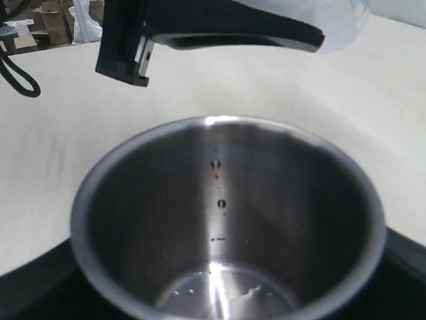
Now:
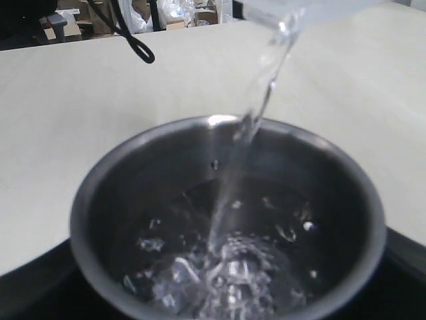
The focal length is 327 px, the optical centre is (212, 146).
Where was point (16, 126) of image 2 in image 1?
out of view
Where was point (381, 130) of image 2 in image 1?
[323, 128]
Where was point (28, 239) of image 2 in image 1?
out of view
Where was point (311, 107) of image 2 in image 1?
[259, 109]
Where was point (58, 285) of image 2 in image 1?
on the gripper
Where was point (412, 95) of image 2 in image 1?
[352, 92]
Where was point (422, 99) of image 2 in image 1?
[361, 95]
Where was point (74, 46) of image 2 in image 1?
[20, 59]
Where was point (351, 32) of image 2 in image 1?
hidden
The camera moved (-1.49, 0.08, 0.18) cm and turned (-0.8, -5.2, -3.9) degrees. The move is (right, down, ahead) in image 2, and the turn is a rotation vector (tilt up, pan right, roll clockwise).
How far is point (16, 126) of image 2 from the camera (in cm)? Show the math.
Same point in image 1: out of view, so can't triangulate
Depth by eye: about 28.5 cm
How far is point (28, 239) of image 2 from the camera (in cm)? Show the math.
Same point in image 1: out of view, so can't triangulate
Depth by eye: about 17.9 cm
